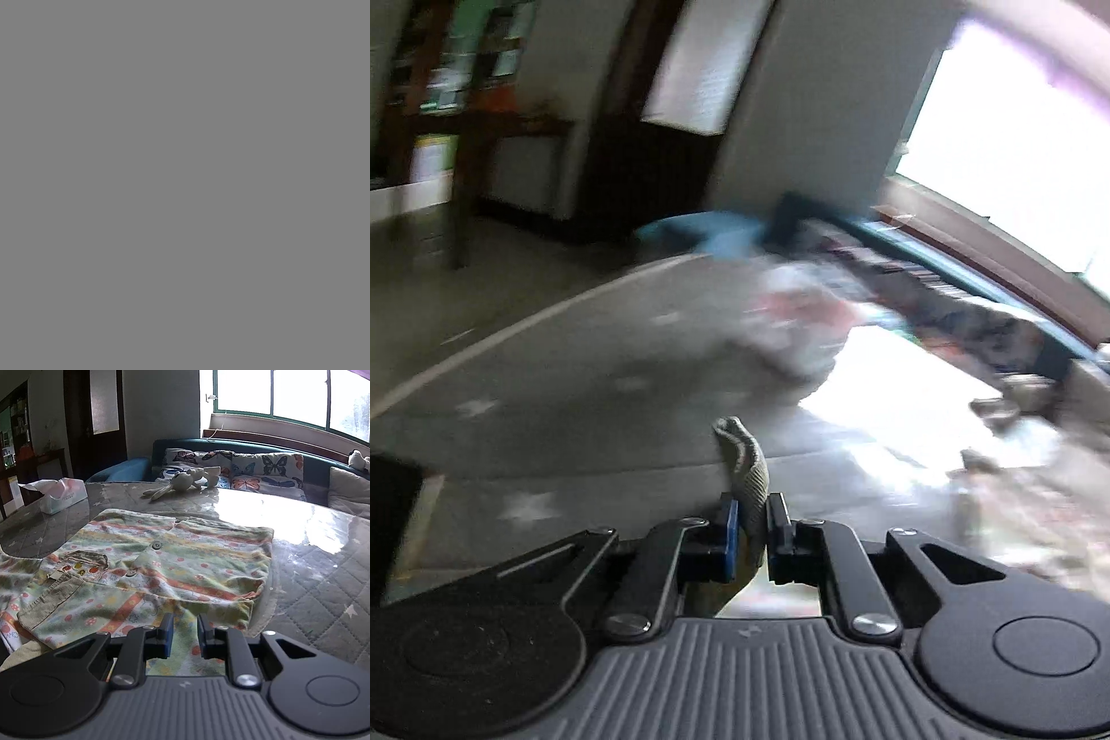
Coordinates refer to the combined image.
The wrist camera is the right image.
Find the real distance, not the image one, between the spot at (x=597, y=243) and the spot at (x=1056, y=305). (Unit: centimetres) Approx. 288.3 centimetres
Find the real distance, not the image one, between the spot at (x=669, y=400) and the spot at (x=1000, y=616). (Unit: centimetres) Approx. 27.3 centimetres
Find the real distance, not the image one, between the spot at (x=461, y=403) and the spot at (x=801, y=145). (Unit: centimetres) Approx. 190.5 centimetres
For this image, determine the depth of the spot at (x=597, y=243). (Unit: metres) Approx. 2.490 metres
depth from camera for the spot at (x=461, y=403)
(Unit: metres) Approx. 0.230 metres
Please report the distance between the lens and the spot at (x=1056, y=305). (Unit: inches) Approx. 80.1 inches
